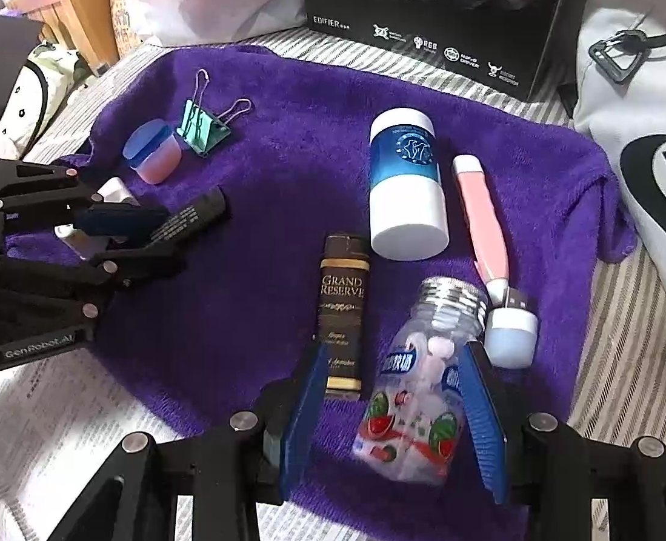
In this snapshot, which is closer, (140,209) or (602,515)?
(602,515)

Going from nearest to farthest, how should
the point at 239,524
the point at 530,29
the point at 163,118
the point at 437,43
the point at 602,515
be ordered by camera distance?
1. the point at 239,524
2. the point at 602,515
3. the point at 530,29
4. the point at 437,43
5. the point at 163,118

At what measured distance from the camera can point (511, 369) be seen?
144mm

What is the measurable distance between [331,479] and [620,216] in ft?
0.68

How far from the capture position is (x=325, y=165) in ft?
0.71

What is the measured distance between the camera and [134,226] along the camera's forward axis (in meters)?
0.20

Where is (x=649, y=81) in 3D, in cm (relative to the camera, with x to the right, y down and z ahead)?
(16.3, -10.1, 12.4)

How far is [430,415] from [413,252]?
0.266 ft

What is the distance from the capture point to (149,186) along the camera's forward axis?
232 millimetres

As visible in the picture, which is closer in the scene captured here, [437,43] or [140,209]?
[140,209]

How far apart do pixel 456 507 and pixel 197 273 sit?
0.17m

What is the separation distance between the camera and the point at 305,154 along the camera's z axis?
0.22 meters

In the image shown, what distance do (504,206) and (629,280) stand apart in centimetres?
8.9

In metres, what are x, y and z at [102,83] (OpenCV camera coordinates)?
(-0.279, -0.207, 0.332)

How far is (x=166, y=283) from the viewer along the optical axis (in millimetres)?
197

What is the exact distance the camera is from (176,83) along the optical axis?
26.3 centimetres

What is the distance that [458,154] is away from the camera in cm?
20.0

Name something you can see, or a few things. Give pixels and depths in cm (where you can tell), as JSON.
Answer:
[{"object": "dark Grand Reserve box", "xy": [342, 317], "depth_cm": 16.5}, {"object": "purple towel", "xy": [265, 183], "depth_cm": 21.7}, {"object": "pink knife", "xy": [483, 220], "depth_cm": 17.3}, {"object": "blue lid", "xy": [148, 145], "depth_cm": 20.5}, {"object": "green binder clip", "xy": [201, 129], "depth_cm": 22.8}, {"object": "clear candy bottle", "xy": [416, 401]}]
